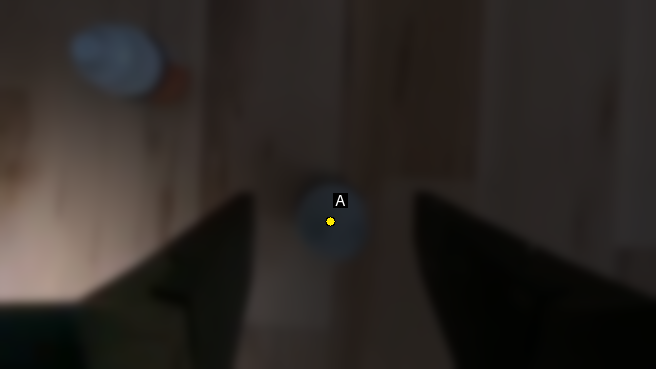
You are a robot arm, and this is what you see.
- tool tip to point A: 1.0 cm
